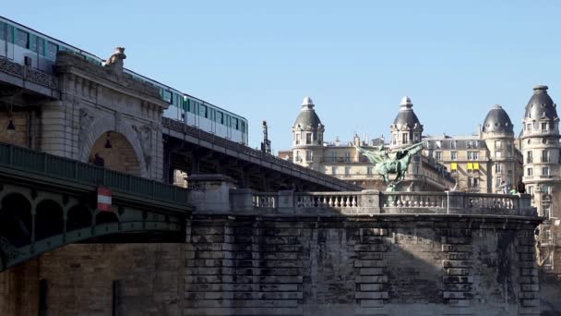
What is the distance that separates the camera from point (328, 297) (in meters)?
64.6

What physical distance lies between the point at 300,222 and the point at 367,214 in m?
3.15

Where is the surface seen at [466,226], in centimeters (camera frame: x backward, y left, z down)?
(-6550, -871, 322)

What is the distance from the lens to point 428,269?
213 ft

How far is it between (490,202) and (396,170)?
215 inches

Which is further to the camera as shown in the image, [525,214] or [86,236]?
[525,214]

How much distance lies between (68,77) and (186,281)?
34.9ft

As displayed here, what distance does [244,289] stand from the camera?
63.3m

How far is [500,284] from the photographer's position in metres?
66.1

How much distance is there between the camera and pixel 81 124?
211 ft

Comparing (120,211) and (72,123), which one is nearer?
(120,211)

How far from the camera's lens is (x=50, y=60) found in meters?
63.6

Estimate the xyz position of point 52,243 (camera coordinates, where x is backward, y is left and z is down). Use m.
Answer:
(-46.88, 7.66, 2.86)

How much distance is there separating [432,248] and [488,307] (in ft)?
12.9

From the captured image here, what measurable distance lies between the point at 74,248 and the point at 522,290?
21.5 metres

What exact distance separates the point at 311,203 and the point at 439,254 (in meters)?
6.41

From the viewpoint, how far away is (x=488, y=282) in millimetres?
65625

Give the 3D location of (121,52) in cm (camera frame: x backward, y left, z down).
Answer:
(-6925, 788, -523)

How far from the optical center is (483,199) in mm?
67375

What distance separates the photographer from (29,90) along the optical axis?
197 ft

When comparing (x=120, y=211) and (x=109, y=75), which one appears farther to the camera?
(x=109, y=75)
